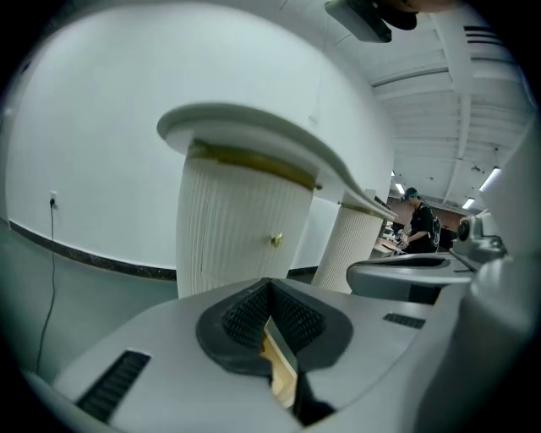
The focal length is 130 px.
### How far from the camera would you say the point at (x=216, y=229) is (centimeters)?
21.4

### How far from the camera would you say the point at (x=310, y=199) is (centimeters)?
30.6

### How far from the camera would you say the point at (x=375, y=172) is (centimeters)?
135.5

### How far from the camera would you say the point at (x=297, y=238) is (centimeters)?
30.8

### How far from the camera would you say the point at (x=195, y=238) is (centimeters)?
22.7

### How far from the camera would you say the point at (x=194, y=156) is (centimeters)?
21.0

